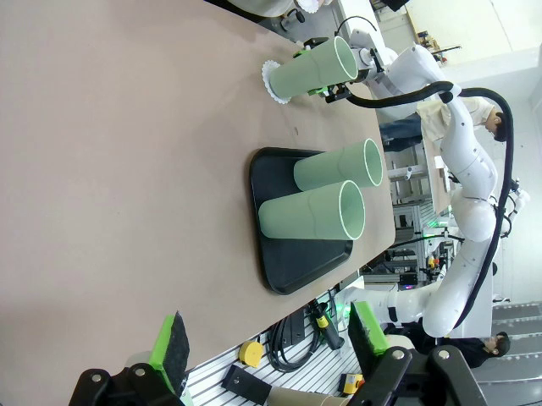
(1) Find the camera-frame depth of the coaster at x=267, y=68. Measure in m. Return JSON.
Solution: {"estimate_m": 0.578}
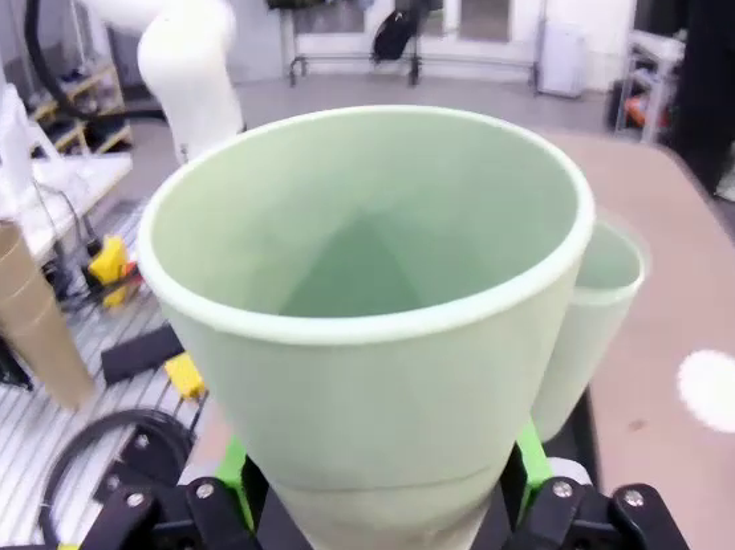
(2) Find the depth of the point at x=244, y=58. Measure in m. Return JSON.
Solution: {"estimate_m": 3.825}
